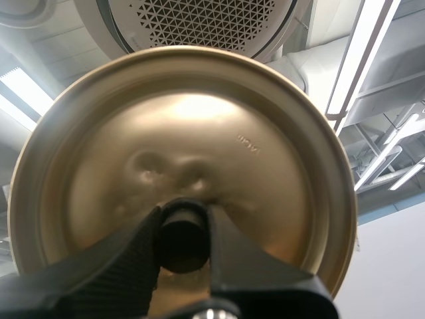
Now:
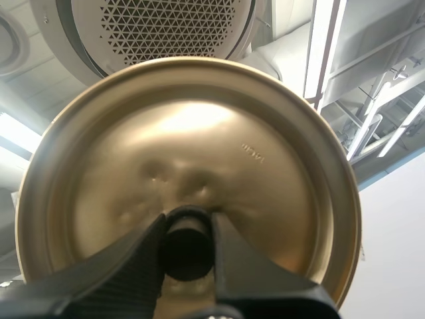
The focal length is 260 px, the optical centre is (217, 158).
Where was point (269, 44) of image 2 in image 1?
[300, 52]
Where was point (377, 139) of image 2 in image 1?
[392, 171]
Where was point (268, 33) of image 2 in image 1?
[301, 41]
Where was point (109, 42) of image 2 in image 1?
[138, 13]
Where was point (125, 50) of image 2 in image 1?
[152, 25]
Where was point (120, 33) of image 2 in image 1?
[151, 5]
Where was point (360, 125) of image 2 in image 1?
[377, 153]
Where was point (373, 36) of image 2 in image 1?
[410, 62]
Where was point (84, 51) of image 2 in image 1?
[110, 18]
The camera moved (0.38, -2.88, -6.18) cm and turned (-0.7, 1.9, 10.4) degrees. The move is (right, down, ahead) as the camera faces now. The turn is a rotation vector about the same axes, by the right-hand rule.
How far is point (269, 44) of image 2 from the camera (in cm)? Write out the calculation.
Match in image 1: (300, 52)
Lens distortion: small
Without the rotation = (300, 52) rotated by (0.7, -1.9, -10.4) degrees = (270, 37)
Disparity in y = 37 - 44 = -7 px, too small to triangulate
Depth: about 195.3 cm
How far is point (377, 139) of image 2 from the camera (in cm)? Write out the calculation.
Match in image 1: (392, 171)
Lens distortion: small
Without the rotation = (392, 171) rotated by (0.7, -1.9, -10.4) degrees = (379, 137)
Disparity in x = 379 - 377 = 2 px, too small to triangulate
Depth: about 537.3 cm
